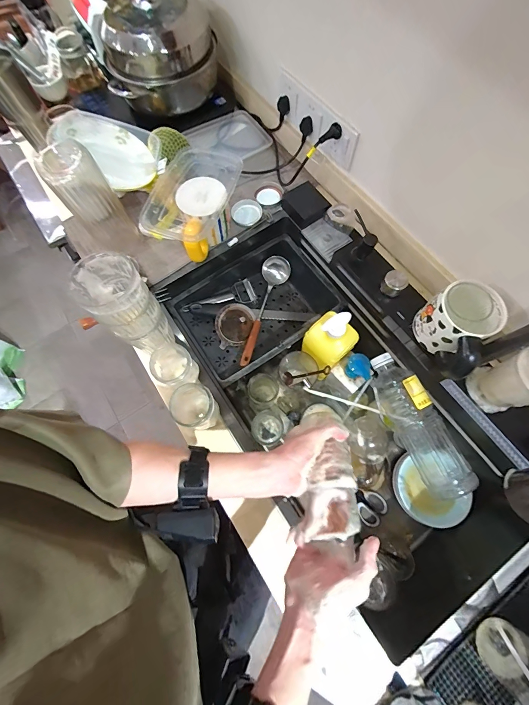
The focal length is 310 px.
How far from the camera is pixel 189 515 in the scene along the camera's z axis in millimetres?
363

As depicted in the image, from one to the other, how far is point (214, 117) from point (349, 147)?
1.182 ft

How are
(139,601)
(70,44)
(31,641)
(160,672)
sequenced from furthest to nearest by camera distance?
(70,44)
(139,601)
(160,672)
(31,641)

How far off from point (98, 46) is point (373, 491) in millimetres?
1237

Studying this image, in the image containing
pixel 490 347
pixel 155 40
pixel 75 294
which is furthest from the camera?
pixel 155 40

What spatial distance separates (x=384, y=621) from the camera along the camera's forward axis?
0.542 m

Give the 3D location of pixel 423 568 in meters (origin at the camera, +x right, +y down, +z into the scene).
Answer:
(0.290, 0.393, 0.603)

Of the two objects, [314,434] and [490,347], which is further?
[490,347]

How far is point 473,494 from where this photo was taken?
25.65 inches

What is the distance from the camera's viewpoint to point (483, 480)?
25.43 inches

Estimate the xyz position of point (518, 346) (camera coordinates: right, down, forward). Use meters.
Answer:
(0.346, -0.011, 0.433)

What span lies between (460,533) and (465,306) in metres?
0.440

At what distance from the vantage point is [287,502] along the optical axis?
1.748 ft

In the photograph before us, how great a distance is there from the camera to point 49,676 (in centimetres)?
22.0

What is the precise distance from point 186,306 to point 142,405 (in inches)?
32.60

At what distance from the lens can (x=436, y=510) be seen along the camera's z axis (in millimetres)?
660

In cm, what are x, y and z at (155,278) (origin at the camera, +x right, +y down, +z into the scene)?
(-21.9, -15.0, 60.7)

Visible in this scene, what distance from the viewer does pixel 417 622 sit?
20.15 inches

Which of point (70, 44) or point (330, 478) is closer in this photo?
point (330, 478)

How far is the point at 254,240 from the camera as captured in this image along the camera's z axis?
0.693 m

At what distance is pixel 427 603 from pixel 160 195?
826 millimetres

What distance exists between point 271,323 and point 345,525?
0.443m

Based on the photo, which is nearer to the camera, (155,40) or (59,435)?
(59,435)
